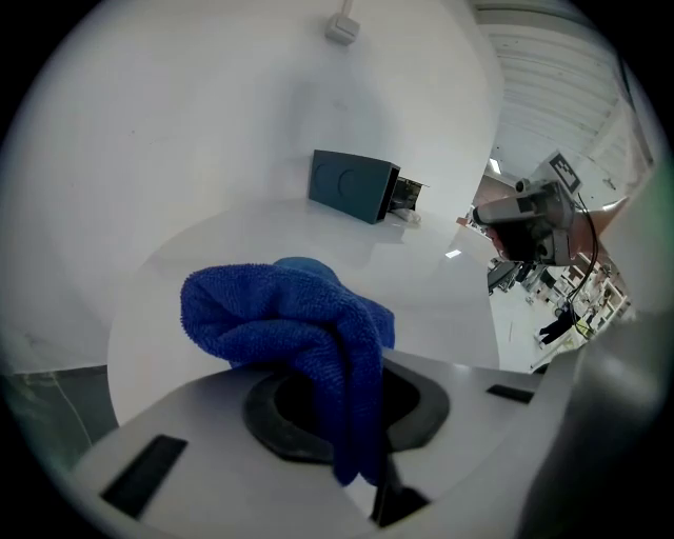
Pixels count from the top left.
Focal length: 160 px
The estimated depth of the spot at (353, 358) from the camera is 7 cm.
The estimated depth of the spot at (332, 336) from the camera is 7 cm.
The estimated depth of the spot at (355, 254) from the camera is 27 cm.
The estimated depth of the spot at (195, 203) from the camera is 33 cm.
The estimated depth of the spot at (431, 272) from the camera is 27 cm.
